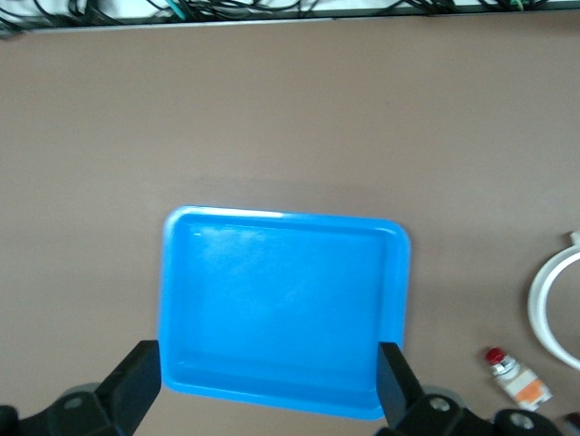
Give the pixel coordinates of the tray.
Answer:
(278, 294)
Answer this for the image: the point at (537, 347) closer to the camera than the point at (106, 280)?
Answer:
Yes.
